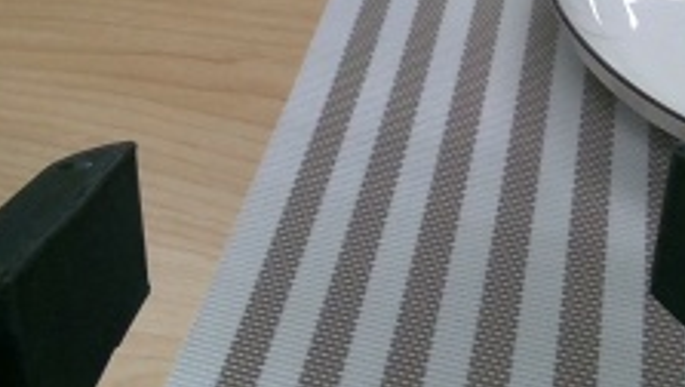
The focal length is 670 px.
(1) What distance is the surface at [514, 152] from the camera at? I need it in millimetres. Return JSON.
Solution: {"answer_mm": 227}
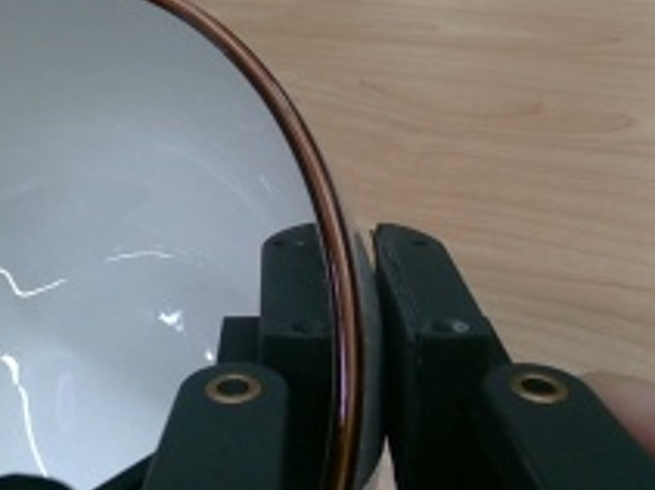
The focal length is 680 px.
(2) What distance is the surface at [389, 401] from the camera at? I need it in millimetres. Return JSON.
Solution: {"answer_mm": 87}
